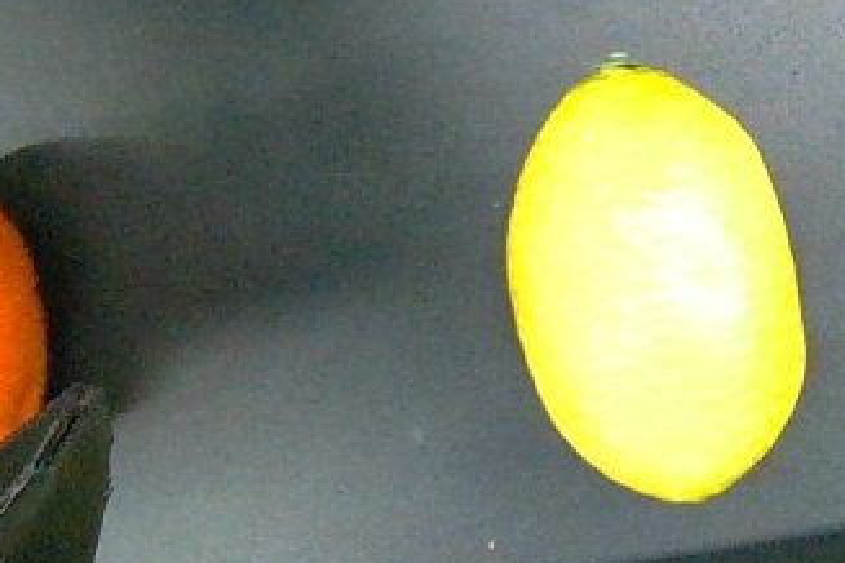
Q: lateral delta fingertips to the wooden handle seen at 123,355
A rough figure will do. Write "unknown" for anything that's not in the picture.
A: unknown
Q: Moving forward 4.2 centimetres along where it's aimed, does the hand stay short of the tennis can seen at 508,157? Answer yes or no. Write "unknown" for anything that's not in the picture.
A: unknown
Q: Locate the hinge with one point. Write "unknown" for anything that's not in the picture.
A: unknown
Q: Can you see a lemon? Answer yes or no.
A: Yes
